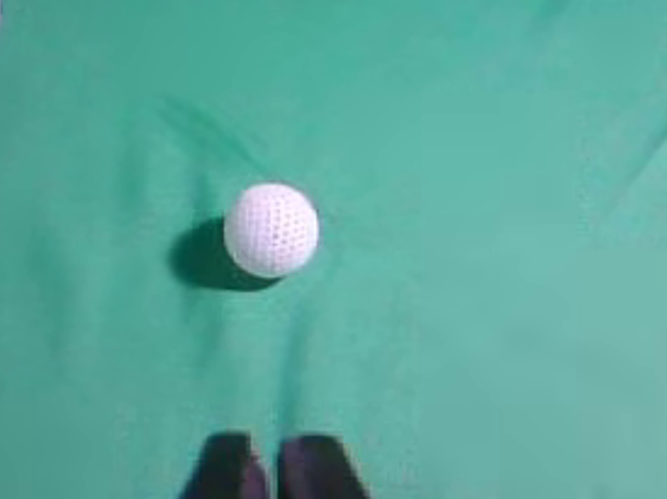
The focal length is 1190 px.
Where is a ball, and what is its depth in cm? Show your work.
Location: (273, 222)
Endpoints: (271, 183), (271, 278)
Span in the image = 278 - 183 = 95 px
True span ≈ 3.9 cm
Distance = focal length × true span / span in the image = 1190 × 3.9 / 95 = 48.9 cm
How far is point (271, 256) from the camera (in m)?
0.49
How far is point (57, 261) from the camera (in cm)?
53.4
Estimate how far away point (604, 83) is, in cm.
56.8
